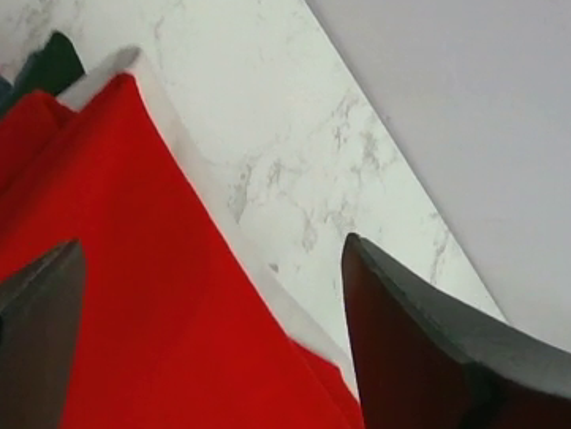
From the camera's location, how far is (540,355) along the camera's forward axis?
8.3 centimetres

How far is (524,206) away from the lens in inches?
22.17

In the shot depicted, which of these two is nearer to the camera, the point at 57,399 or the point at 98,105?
the point at 57,399

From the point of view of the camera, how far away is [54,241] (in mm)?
179

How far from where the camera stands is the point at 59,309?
0.388 ft

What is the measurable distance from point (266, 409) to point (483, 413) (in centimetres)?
20.8

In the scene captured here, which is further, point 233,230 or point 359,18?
point 359,18

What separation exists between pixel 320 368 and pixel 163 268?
12.8 centimetres

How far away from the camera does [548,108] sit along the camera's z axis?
447 mm

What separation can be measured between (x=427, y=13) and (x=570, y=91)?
106 millimetres

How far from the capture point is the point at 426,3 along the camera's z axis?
418mm

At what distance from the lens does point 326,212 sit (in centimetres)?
52.3

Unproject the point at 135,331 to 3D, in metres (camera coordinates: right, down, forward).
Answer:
(-0.053, 0.041, 0.217)

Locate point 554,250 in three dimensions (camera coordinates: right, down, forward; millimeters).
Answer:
(245, 32, 599)

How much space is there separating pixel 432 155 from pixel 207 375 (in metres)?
0.38

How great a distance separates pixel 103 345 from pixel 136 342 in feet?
0.04

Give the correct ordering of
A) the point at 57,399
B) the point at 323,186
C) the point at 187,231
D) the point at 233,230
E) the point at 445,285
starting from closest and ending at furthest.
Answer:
the point at 57,399, the point at 187,231, the point at 233,230, the point at 323,186, the point at 445,285

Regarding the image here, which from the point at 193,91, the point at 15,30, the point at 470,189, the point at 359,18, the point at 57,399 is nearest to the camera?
the point at 57,399

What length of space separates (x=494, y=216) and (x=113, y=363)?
46.5 cm

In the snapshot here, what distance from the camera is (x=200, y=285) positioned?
23.5cm

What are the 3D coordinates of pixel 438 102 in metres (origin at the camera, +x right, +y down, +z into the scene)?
(0.120, -0.089, 0.499)

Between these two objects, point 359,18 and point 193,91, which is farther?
point 359,18

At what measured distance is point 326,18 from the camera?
478mm
